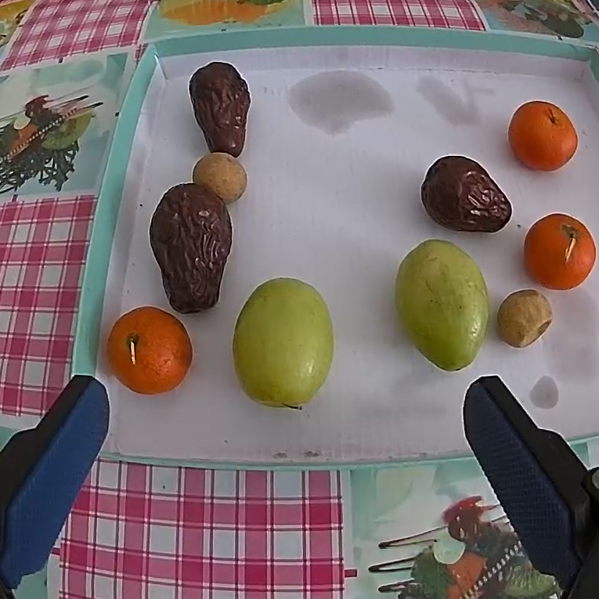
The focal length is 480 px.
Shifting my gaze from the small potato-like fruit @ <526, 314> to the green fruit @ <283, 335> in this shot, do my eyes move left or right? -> left
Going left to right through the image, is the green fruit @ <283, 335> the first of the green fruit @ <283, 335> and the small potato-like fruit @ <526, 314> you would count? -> yes
